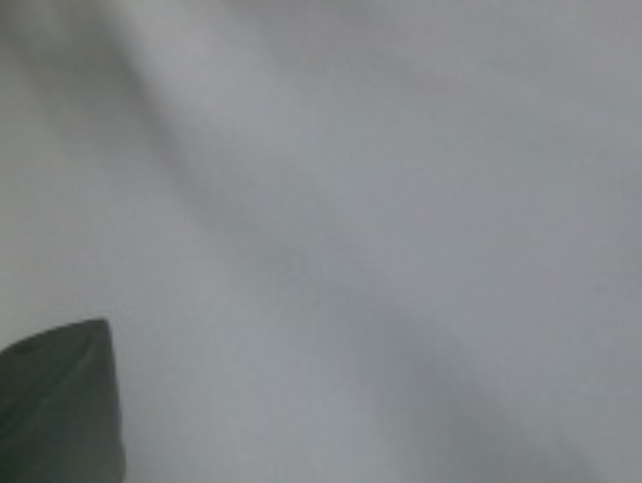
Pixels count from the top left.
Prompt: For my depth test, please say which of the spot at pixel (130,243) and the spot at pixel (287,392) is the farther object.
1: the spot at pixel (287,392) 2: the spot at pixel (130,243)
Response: 2

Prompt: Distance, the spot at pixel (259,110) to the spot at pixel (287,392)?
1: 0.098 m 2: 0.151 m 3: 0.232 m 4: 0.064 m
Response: 1

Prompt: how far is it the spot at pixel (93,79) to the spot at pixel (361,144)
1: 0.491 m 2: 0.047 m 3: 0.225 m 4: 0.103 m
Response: 4

